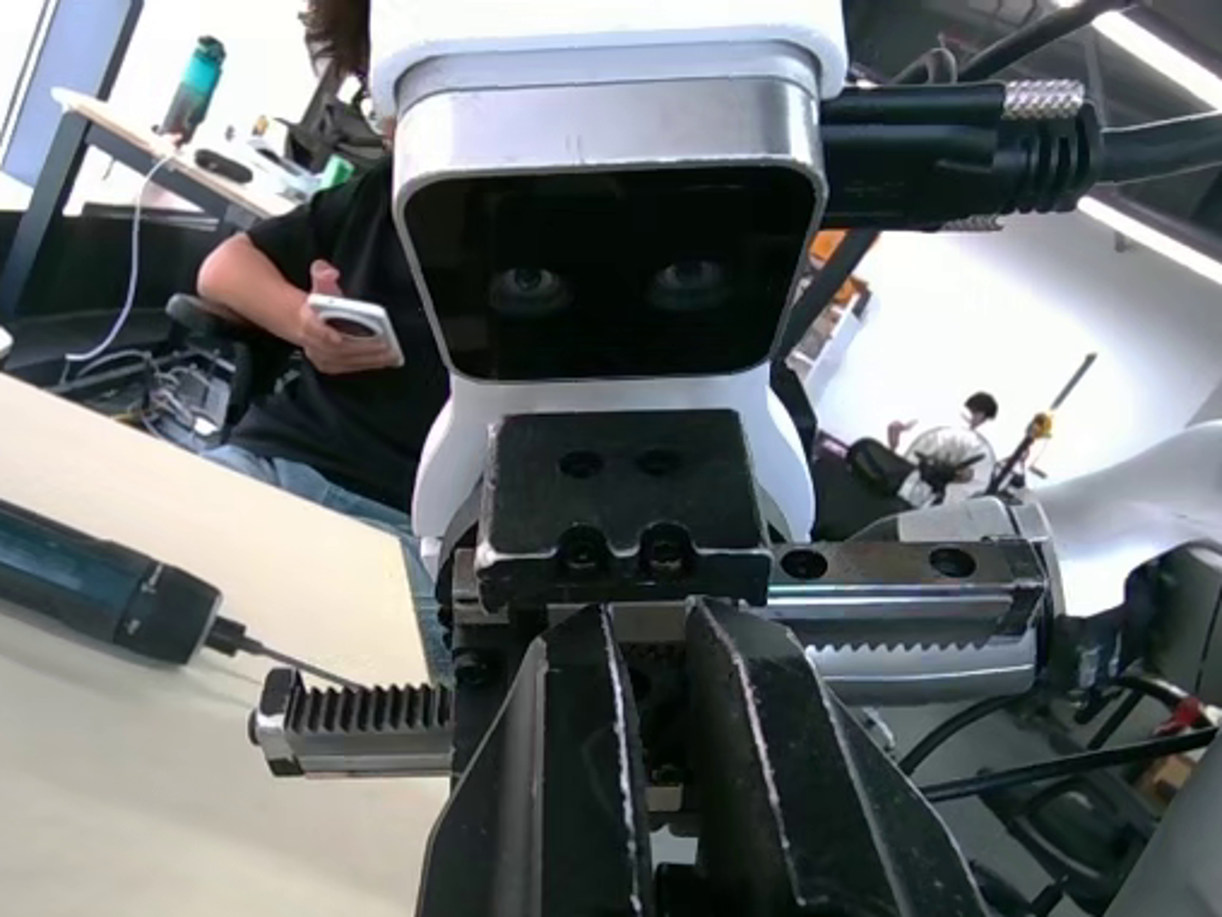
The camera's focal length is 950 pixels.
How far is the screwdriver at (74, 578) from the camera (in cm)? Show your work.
Actual size ≈ 3.6 cm
Endpoints: (58, 621), (90, 538)
Apparent size = √((90 - 58)² + (621 - 538)²) = 89 px
Depth = focal length · actual size / apparent size = 950 · 3.6 / 89 = 38.4 cm
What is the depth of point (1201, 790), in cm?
23.9
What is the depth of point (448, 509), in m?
0.145
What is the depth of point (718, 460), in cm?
12.0
